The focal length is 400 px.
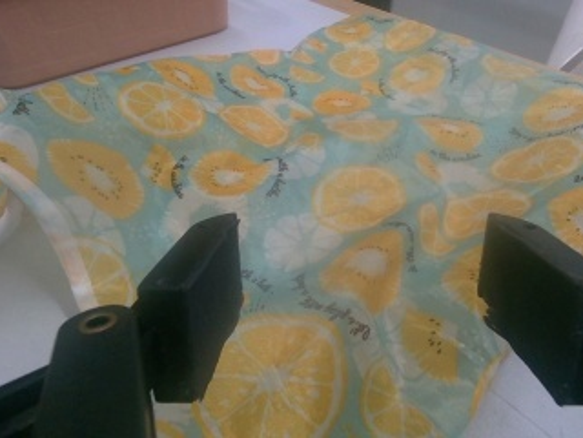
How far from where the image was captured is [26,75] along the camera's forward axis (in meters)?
0.35

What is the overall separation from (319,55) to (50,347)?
321 millimetres

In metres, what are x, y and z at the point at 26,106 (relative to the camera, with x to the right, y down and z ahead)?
(-0.127, -0.054, 0.201)

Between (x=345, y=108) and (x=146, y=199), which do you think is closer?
(x=146, y=199)

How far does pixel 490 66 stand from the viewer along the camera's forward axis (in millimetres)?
308

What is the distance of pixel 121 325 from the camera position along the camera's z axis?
0.216ft

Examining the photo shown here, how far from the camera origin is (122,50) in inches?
15.39

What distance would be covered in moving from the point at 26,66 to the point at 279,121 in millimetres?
223

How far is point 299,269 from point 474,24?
1.85 m

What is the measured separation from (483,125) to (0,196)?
0.962 feet

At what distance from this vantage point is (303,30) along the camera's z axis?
1.507ft

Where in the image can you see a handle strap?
(40, 210)

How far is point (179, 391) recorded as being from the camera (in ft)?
0.24

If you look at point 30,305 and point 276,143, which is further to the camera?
point 276,143

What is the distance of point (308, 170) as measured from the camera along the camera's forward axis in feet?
0.79

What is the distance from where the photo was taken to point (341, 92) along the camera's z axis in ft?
1.12

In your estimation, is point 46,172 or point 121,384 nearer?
point 121,384

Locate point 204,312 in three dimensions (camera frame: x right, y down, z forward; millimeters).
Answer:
(-16, 18, 77)
